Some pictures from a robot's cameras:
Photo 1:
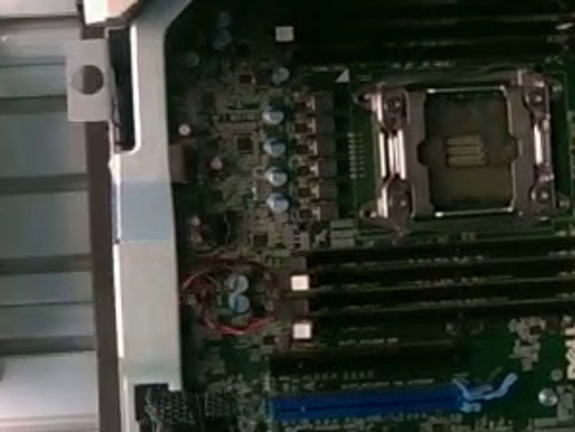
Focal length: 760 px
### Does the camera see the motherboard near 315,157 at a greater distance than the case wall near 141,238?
Yes

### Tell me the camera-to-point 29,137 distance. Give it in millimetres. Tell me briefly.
Somewhere near 363 mm.

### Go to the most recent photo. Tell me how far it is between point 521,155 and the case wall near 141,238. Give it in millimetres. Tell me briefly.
Around 234 mm.

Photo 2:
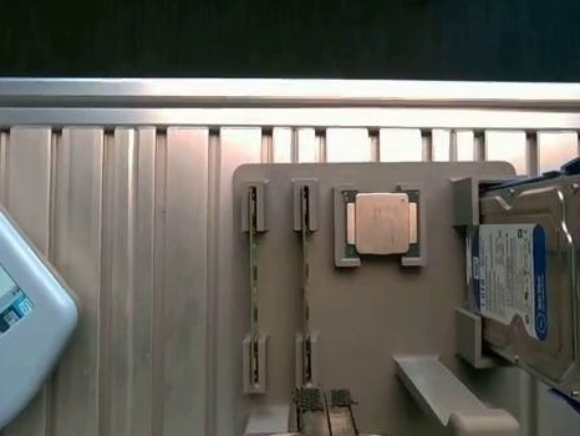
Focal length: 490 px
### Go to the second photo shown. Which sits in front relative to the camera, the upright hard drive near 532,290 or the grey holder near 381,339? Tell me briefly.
The upright hard drive is closest.

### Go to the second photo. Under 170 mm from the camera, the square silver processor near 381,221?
No

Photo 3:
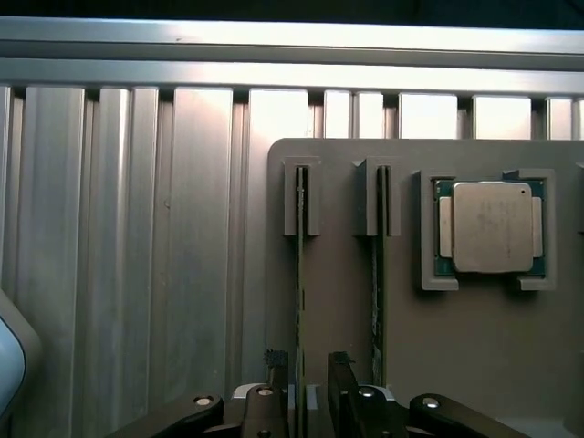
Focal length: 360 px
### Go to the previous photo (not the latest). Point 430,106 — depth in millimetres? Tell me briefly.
Estimated at 369 mm.

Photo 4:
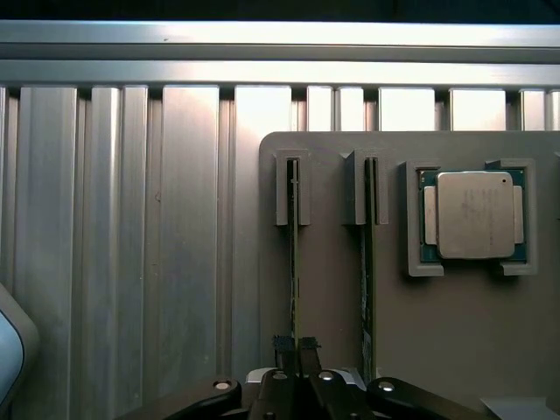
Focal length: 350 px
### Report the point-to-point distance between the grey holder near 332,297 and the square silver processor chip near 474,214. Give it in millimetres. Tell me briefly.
About 80 mm apart.

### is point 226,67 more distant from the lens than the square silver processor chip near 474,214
Yes

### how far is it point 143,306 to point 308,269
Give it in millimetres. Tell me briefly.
Somewhere around 91 mm.

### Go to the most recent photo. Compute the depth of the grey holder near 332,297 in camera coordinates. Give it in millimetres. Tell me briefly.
177 mm or so.

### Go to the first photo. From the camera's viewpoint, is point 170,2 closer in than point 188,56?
Yes

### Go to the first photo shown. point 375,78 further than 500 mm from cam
No

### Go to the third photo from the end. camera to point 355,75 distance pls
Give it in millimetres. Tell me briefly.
The depth is 1199 mm.

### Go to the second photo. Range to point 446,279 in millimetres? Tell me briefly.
About 356 mm.

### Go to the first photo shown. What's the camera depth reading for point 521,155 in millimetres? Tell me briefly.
385 mm, roughly.

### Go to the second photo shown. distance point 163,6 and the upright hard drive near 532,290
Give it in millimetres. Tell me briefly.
~1193 mm

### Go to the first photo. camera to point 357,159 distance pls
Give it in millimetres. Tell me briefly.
About 375 mm from the camera.

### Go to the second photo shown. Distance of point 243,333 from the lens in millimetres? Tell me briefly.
Roughly 362 mm.

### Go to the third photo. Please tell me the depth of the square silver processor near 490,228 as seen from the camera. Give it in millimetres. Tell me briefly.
Around 166 mm.

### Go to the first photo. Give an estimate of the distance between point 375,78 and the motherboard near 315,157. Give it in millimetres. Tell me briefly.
Close to 49 mm.

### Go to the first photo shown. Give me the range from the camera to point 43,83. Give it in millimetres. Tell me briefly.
362 mm.

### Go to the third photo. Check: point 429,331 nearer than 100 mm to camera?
No

